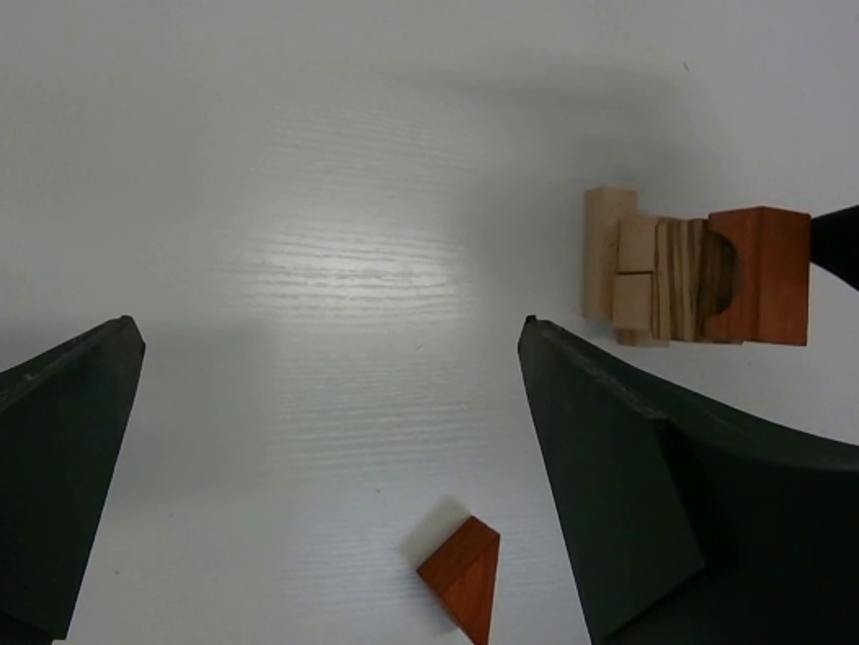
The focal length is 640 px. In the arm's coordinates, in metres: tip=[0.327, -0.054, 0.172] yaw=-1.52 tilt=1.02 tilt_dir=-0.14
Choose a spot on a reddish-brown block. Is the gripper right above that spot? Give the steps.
Reddish-brown block: pixel (459, 572)
Spot straight below the gripper: (239, 334)
Error right in the picture: about 0.105 m
Error up in the picture: about -0.114 m
Picture right, in the arm's axes = (cos(yaw), sin(yaw)) = (cos(-1.52), sin(-1.52)) = (0.051, -0.999)
Picture up, in the arm's axes = (-sin(yaw), cos(yaw)) = (0.999, 0.051)
Move = error right * picture right + error up * picture up = 0.105 * (0.051, -0.999) + (-0.114) * (0.999, 0.051) = (-0.109, -0.111) m
Goal = tip + move = (0.327, -0.054) + (-0.109, -0.111) = (0.218, -0.165) m
Length of the move = sqrt((-0.109)^2 + (-0.111)^2) = 0.156 m
Lined up (within 0.02 m)? 0.156 >= 0.02, so no
